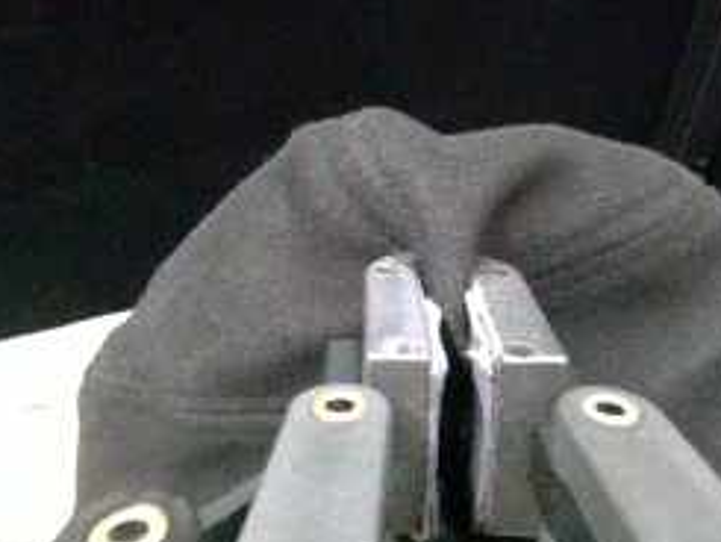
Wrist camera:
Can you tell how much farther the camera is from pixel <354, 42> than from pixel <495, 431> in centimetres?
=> 96.6
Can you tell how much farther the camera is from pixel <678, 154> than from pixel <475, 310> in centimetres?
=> 125.6
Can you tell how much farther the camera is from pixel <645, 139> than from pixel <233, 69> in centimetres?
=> 40.4
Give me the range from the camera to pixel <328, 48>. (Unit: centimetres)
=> 104.0
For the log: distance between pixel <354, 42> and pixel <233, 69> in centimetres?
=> 20.2
